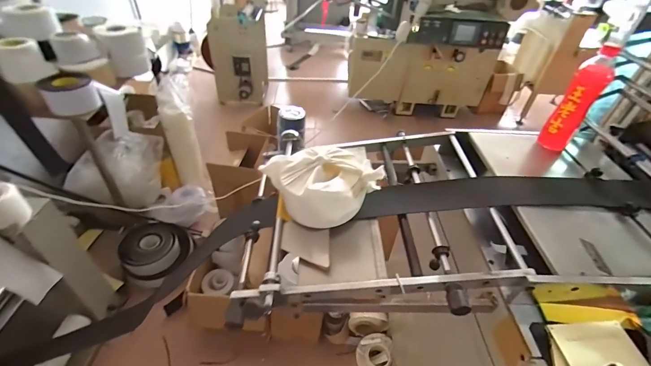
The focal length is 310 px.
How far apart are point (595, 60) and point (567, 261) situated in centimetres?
40.7

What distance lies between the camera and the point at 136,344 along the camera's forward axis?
130.7 cm

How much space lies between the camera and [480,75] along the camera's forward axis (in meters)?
2.500

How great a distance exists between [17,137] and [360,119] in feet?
6.928

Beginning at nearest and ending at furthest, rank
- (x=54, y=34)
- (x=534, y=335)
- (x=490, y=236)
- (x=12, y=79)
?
1. (x=534, y=335)
2. (x=490, y=236)
3. (x=12, y=79)
4. (x=54, y=34)

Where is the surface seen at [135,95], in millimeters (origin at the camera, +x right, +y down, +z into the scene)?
(-1200, -554, 1989)

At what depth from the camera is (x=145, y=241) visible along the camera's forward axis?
1.483 meters

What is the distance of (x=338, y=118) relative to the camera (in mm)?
2641

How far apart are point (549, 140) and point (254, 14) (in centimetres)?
219.7

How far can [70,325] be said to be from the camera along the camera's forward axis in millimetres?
1126

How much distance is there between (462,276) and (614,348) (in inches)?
8.68

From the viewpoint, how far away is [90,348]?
111.9cm

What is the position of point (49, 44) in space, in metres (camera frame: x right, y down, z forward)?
(-1.018, -0.510, 1.159)

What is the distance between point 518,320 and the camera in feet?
1.609

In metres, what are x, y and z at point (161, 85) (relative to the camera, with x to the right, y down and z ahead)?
(-0.888, -0.526, 1.706)

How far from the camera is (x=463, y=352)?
0.816 metres

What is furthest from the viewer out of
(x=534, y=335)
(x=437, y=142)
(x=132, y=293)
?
(x=132, y=293)

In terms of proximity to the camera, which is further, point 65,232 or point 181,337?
point 181,337

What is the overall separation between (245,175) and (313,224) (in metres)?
1.068

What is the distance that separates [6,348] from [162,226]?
62.7 centimetres

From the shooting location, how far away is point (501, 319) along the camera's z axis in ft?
1.719

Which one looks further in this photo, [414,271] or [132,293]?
[132,293]

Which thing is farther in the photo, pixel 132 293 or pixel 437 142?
pixel 132 293
